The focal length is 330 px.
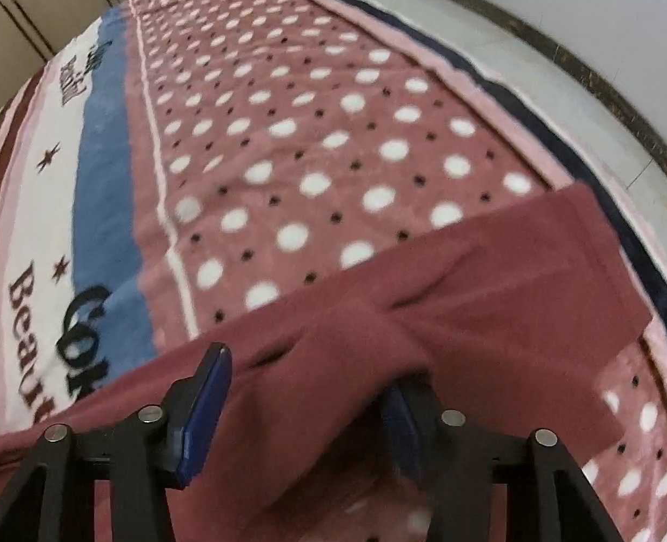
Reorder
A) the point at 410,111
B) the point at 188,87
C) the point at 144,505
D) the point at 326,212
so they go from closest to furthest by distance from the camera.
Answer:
the point at 144,505 < the point at 326,212 < the point at 410,111 < the point at 188,87

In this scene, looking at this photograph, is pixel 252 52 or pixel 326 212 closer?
pixel 326 212

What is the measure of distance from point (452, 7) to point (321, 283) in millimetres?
1839

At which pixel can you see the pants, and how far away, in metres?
[495, 289], 0.155 metres

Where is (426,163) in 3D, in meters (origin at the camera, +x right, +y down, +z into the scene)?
(0.063, -0.071, 0.208)

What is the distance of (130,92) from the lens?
0.324m

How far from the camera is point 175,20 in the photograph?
39.9 cm

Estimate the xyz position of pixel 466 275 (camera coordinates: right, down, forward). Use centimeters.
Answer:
(6.8, 0.3, 16.1)

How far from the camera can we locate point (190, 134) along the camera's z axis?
0.263 m

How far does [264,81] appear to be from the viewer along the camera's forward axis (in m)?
0.273

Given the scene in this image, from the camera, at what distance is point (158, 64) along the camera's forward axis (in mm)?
341

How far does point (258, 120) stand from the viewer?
0.820ft

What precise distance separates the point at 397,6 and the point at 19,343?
1.885 m

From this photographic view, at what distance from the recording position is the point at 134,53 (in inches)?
14.89

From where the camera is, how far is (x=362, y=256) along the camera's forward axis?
0.625 feet

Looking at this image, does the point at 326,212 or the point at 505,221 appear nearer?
the point at 505,221

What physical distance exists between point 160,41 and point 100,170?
0.275 metres

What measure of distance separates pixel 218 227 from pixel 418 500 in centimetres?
20.7
